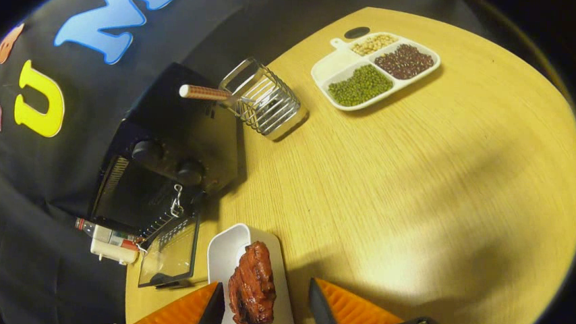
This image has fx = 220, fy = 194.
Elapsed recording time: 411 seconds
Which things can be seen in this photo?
A black toaster oven, a wire basket, a divided dish of beans, a white dish with reddish-brown food, and colourful letters sit on or around a wooden table.
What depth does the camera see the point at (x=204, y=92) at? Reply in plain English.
It's 7.7 inches away.
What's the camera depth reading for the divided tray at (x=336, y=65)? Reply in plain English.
Maybe 10.9 inches.
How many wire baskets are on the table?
One wire basket
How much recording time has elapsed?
411 seconds
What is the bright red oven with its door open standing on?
The oven is black, not red, and it stands on a light wooden table.
